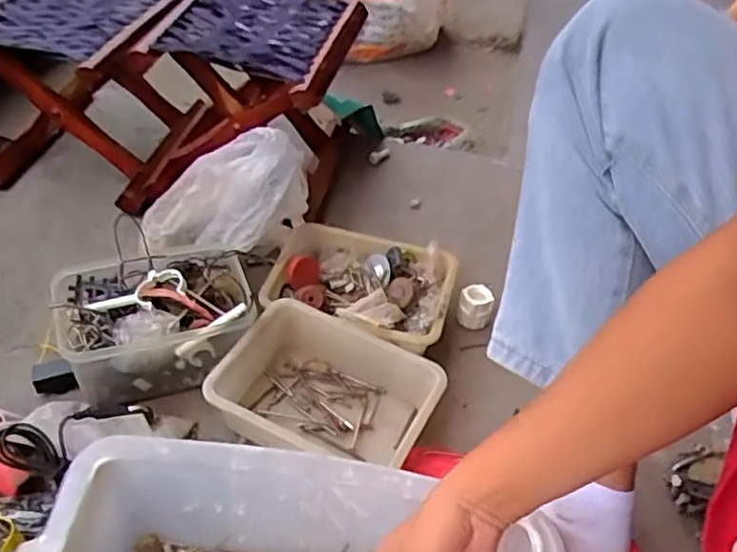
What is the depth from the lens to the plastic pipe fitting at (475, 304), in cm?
81.4
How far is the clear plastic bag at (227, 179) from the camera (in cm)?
79.6
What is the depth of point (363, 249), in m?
0.763
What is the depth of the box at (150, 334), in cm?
74.5
